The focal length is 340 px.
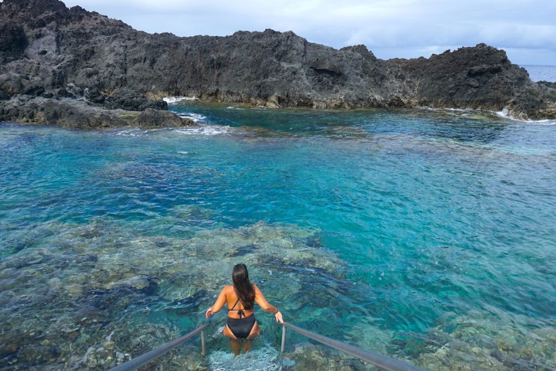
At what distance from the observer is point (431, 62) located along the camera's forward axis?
50532 mm

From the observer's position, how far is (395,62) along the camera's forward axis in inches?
2183

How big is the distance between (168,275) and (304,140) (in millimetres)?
20323

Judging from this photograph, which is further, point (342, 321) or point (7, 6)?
point (7, 6)

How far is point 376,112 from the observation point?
142ft

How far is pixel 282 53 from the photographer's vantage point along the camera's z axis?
162 feet

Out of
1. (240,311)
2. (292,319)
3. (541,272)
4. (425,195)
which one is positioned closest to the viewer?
(240,311)

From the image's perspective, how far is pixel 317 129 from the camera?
32620 mm

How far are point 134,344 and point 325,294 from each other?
470 cm

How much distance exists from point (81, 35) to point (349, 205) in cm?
5682

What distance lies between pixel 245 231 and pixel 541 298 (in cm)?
913

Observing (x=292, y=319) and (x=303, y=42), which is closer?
(x=292, y=319)

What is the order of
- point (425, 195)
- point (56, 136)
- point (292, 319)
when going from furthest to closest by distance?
point (56, 136), point (425, 195), point (292, 319)

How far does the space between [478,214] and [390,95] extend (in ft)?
123

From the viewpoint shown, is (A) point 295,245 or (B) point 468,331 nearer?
(B) point 468,331

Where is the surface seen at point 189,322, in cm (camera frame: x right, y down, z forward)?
(-204, 318, 799)

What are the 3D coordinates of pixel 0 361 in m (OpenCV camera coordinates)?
(-5.25, 3.33, 6.59)

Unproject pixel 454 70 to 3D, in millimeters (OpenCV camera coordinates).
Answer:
(24580, -16068, 47378)

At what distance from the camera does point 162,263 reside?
33.9 ft

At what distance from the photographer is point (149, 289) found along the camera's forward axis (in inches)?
359

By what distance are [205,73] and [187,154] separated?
3154cm

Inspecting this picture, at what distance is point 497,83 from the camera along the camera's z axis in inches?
1736

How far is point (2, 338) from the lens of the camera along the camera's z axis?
721 cm
